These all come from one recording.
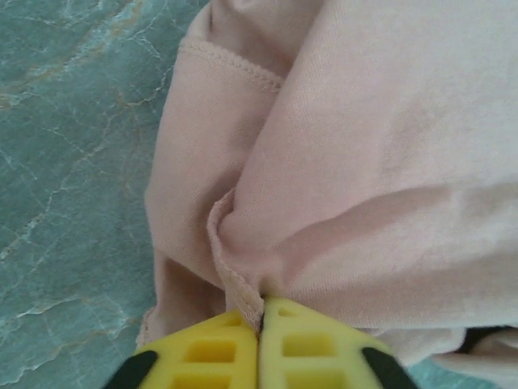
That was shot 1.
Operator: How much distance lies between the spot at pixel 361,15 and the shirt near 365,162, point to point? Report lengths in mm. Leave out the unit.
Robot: 39
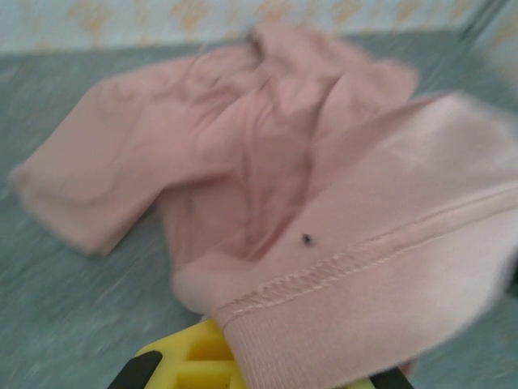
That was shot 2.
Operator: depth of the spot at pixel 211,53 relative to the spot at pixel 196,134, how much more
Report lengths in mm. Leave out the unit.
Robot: 88
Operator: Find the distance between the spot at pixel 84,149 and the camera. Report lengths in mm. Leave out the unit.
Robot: 377
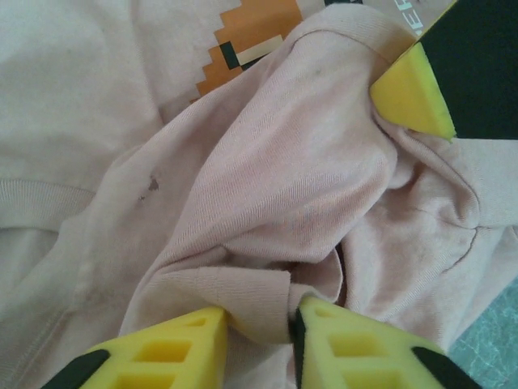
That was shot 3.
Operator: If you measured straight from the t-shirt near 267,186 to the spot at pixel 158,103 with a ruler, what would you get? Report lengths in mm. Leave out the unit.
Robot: 91
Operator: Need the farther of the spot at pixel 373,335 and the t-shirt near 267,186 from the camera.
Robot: t-shirt near 267,186
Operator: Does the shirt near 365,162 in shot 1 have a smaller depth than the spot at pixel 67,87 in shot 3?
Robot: Yes.
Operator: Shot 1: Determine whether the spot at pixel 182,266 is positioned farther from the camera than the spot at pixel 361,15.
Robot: Yes.
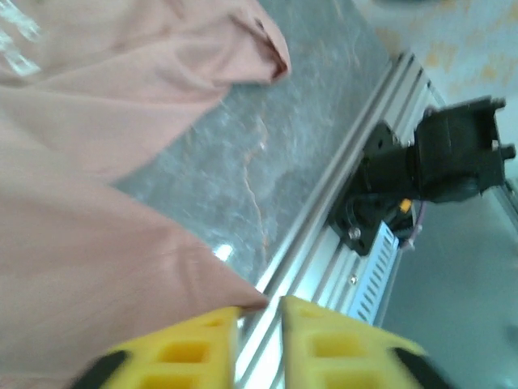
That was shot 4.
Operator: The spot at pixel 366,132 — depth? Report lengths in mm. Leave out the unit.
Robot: 432
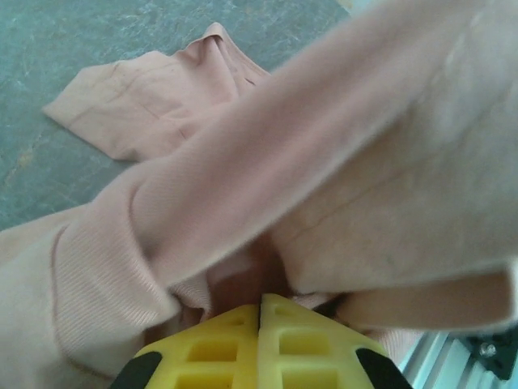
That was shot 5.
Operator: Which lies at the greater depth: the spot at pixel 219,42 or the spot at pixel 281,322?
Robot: spot at pixel 219,42
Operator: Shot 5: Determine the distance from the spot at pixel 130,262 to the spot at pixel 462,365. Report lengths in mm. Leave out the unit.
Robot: 384
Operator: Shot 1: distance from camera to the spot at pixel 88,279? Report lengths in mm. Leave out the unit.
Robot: 128
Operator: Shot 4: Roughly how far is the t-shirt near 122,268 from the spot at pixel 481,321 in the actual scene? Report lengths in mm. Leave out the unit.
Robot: 568
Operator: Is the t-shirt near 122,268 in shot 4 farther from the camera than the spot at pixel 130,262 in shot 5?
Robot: Yes.
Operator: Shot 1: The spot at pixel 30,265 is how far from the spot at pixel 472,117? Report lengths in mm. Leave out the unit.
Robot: 168
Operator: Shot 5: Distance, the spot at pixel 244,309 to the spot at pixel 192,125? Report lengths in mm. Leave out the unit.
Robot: 228
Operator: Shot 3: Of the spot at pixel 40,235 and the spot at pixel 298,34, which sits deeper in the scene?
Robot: spot at pixel 40,235
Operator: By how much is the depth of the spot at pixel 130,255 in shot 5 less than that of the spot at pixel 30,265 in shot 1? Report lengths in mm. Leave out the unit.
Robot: 50
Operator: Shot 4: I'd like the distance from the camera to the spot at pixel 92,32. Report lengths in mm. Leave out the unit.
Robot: 242
